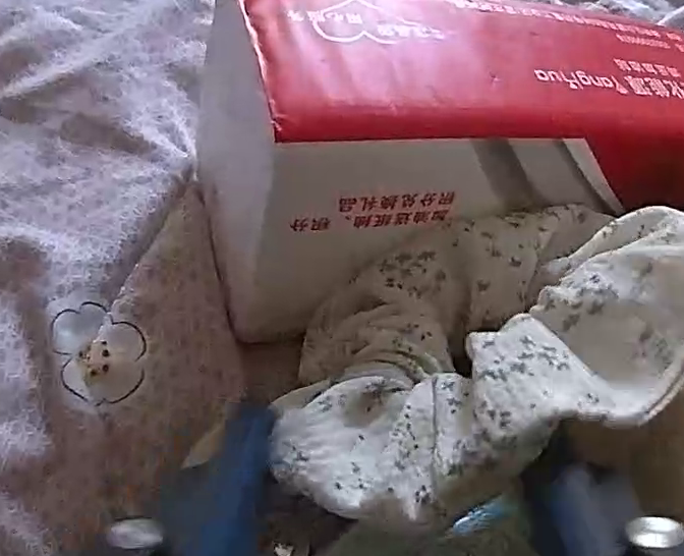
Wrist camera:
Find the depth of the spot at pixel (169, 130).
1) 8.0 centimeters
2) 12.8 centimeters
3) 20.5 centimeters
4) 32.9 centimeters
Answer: 3
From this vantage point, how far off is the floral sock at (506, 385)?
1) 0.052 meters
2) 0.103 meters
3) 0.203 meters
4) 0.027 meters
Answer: 2
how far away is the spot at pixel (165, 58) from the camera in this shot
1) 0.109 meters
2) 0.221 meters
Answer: 2
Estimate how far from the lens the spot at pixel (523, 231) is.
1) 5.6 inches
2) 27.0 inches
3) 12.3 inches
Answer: 1
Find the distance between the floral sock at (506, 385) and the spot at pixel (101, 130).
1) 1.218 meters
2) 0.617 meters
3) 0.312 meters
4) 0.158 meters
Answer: 4
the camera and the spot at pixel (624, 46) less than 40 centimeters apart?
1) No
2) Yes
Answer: 2
